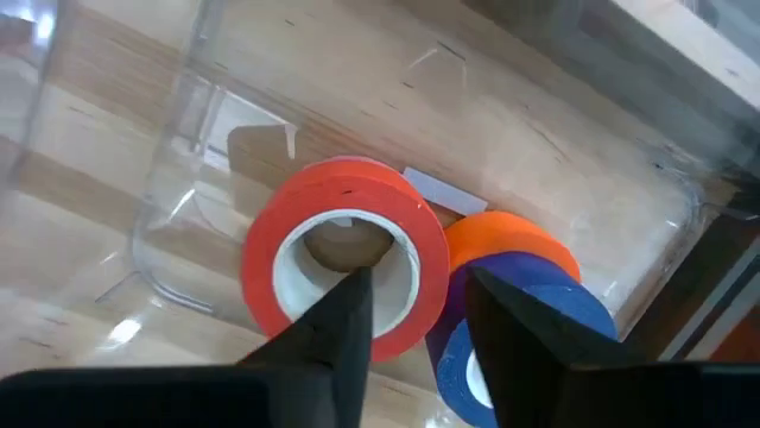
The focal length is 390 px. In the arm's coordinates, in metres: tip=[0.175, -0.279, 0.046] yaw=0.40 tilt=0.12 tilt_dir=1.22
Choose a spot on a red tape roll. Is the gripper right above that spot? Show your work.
Red tape roll: at (344, 188)
Going straight down, the gripper lands at: (423, 279)
Offset right in the picture ≈ -0.021 m
Offset up in the picture ≈ 0.026 m
Picture right, in the arm's axes = (cos(yaw), sin(yaw)) = (cos(0.40), sin(0.40)) = (0.921, 0.389)
Picture up, in the arm's axes = (-sin(yaw), cos(yaw)) = (-0.389, 0.921)
Move = offset right · picture right + offset up · picture up = -0.021 · (0.921, 0.389) + 0.026 · (-0.389, 0.921) = (-0.029, 0.016) m
Goal = tip + move = (0.175, -0.279) + (-0.029, 0.016) = (0.146, -0.263) m
Distance to move = √((-0.029)² + 0.016²) = 0.033 m
Lined up (within 0.02 m)? 0.033 ≥ 0.02, so no
